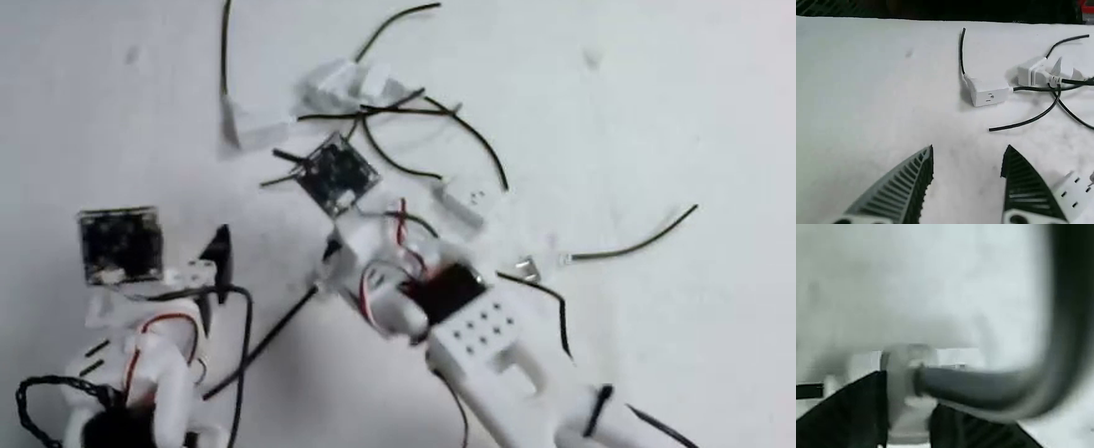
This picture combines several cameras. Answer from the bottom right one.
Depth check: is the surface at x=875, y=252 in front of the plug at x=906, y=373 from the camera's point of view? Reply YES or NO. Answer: NO
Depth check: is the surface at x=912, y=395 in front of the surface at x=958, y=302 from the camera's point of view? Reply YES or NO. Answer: YES
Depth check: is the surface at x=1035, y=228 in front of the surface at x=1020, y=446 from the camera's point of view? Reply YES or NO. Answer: NO
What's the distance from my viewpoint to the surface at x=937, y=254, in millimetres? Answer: Somewhere near 213 mm.
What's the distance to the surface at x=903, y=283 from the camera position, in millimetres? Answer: Maybe 209 mm.
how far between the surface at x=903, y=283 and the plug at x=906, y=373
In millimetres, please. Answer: 91 mm
